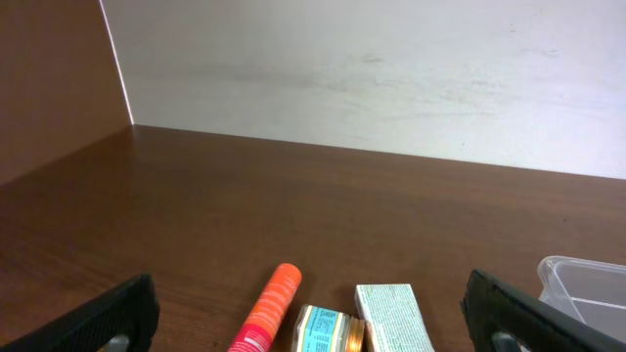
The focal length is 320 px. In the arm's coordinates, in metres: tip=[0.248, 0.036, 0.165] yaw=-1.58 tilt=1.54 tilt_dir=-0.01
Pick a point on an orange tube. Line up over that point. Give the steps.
Orange tube: at (259, 329)
Where the gripper would land: below the image
Gap right in the image: about -0.037 m
Gap up in the image: about 0.093 m
Image right, in the arm's axes = (cos(yaw), sin(yaw)) = (cos(-1.58), sin(-1.58)) = (-0.009, -1.000)
Image up, in the arm's axes = (-sin(yaw), cos(yaw)) = (1.000, -0.009)
Move = gap right * image right + gap up * image up = -0.037 * (-0.009, -1.000) + 0.093 * (1.000, -0.009) = (0.093, 0.036) m
New position = tip + move = (0.248, 0.036) + (0.093, 0.036) = (0.341, 0.072) m
Distance to move = sqrt(0.093^2 + 0.036^2) = 0.100 m
Lined up already (within 0.02 m)? 0.100 >= 0.02, so no
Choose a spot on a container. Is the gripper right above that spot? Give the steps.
Container: at (583, 283)
Where the gripper would land: below the image
Gap right in the image: about 0.242 m
Gap up in the image: about 0.133 m
Image right, in the arm's axes = (cos(yaw), sin(yaw)) = (cos(-1.58), sin(-1.58)) = (-0.009, -1.000)
Image up, in the arm's axes = (-sin(yaw), cos(yaw)) = (1.000, -0.009)
Move = gap right * image right + gap up * image up = 0.242 * (-0.009, -1.000) + 0.133 * (1.000, -0.009) = (0.131, -0.243) m
New position = tip + move = (0.248, 0.036) + (0.131, -0.243) = (0.379, -0.207) m
Distance to move = sqrt(0.131^2 + (-0.243)^2) = 0.276 m
Lined up (within 0.02 m)? 0.276 >= 0.02, so no
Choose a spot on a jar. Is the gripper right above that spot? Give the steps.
Jar: at (329, 331)
Where the gripper would land: below the image
Gap right in the image: about 0.017 m
Gap up in the image: about 0.086 m
Image right, in the arm's axes = (cos(yaw), sin(yaw)) = (cos(-1.58), sin(-1.58)) = (-0.009, -1.000)
Image up, in the arm's axes = (-sin(yaw), cos(yaw)) = (1.000, -0.009)
Move = gap right * image right + gap up * image up = 0.017 * (-0.009, -1.000) + 0.086 * (1.000, -0.009) = (0.086, -0.018) m
New position = tip + move = (0.248, 0.036) + (0.086, -0.018) = (0.334, 0.018) m
Distance to move = sqrt(0.086^2 + (-0.018)^2) = 0.088 m
Lined up (within 0.02 m)? 0.088 >= 0.02, so no
